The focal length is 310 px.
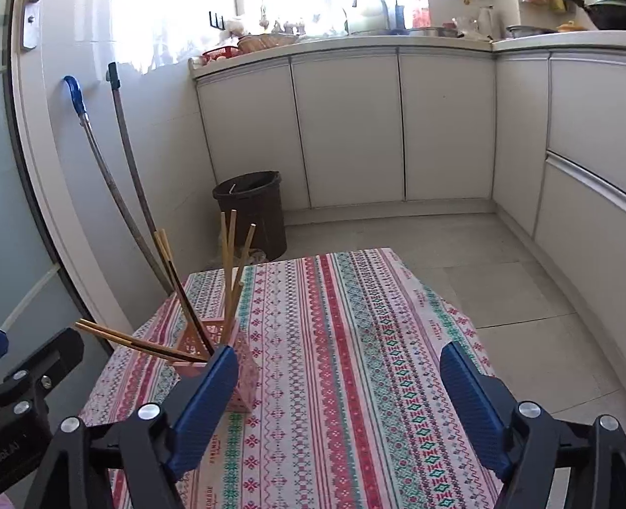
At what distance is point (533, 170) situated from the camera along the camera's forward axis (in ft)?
2.632

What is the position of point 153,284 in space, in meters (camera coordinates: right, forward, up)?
(-0.473, 0.820, -0.083)

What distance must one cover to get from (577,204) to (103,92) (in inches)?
50.99

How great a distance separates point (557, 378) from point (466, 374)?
725 millimetres

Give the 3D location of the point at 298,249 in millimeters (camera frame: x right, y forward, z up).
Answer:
(-60, 1225, 21)

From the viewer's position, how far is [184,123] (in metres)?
1.028

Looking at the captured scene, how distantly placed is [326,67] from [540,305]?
109.8 centimetres

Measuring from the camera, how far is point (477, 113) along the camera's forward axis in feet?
3.304

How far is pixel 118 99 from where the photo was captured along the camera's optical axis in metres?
0.544

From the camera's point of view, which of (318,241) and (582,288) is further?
(318,241)

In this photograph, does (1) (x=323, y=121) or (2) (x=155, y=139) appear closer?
(2) (x=155, y=139)

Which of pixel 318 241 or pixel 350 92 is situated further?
pixel 318 241

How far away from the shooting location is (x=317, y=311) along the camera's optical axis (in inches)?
18.89

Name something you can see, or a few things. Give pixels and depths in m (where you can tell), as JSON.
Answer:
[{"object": "cloth", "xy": [345, 388], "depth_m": 0.355}, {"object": "holder", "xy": [241, 379]}]

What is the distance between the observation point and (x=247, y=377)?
351 mm

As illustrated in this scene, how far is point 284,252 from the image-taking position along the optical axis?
120.5 centimetres

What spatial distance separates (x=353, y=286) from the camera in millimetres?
522

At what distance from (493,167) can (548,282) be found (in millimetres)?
563
